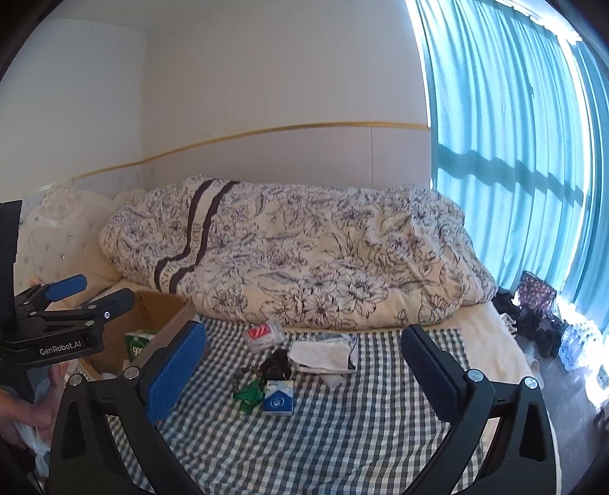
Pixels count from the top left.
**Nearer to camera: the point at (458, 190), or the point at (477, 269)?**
The point at (477, 269).

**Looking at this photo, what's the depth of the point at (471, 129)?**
96.1 centimeters.

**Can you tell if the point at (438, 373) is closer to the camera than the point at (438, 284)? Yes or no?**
Yes.

